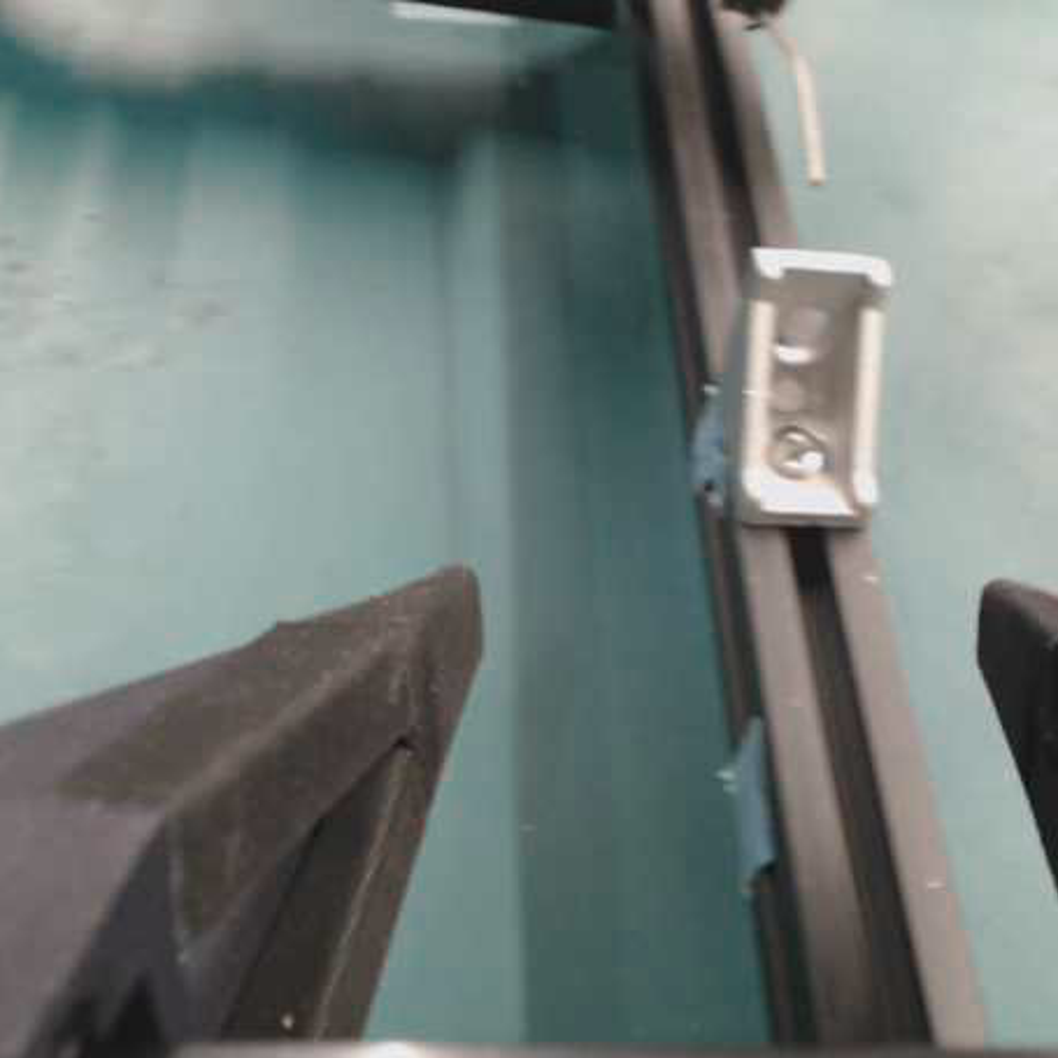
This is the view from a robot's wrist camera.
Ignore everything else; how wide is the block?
~0.8 in
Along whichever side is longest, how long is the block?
~1.5 in
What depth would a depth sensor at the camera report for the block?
~8.6 in
